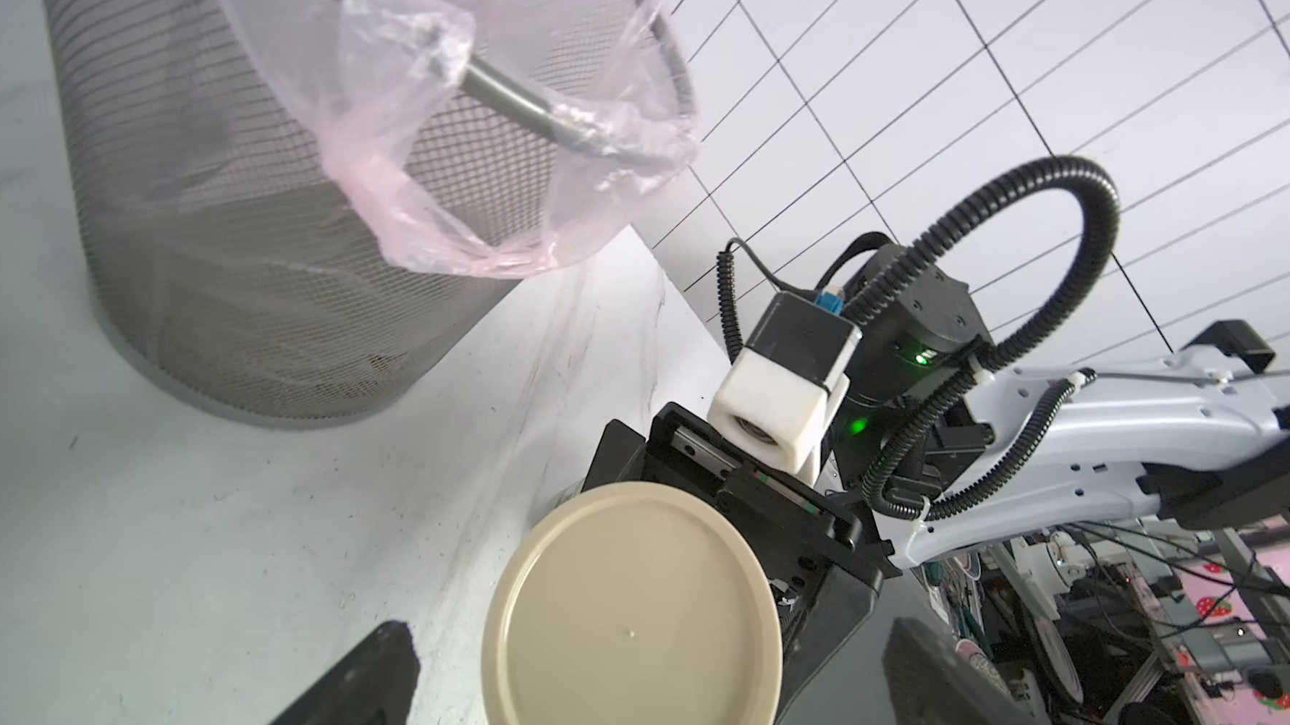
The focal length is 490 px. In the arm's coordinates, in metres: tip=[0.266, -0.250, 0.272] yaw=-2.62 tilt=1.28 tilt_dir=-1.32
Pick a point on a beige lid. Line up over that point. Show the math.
Beige lid: at (631, 645)
Where the gripper would land: (500, 684)
Gap right in the picture ~ 0.025 m
Gap up in the picture ~ 0.009 m
Picture right, in the arm's axes = (cos(yaw), sin(yaw)) = (cos(-2.62), sin(-2.62)) = (-0.867, -0.498)
Picture up, in the arm's axes = (-sin(yaw), cos(yaw)) = (0.498, -0.867)
Move = gap right * picture right + gap up * picture up = 0.025 * (-0.867, -0.498) + 0.009 * (0.498, -0.867) = (-0.017, -0.020) m
Target = tip + move = (0.266, -0.250) + (-0.017, -0.020) = (0.249, -0.270) m
Distance to move = sqrt((-0.017)**2 + (-0.020)**2) = 0.026 m
Lined up before the move (within 0.02 m)? 0.026 >= 0.02, so no
